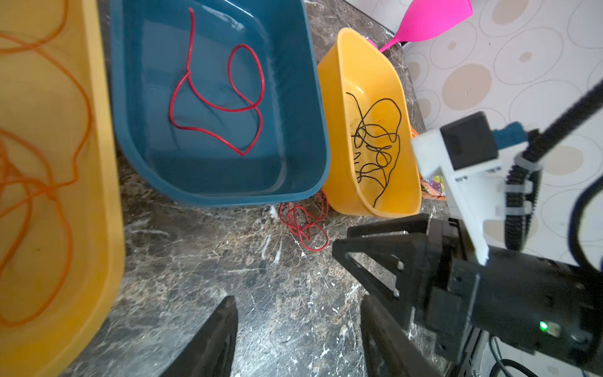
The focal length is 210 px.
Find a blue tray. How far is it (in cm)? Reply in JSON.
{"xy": [193, 169], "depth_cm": 18.9}
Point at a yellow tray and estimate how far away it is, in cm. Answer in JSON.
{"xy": [355, 68], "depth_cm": 34.9}
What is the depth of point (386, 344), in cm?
6.8
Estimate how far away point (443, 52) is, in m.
0.578
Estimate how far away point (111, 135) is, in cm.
10.8
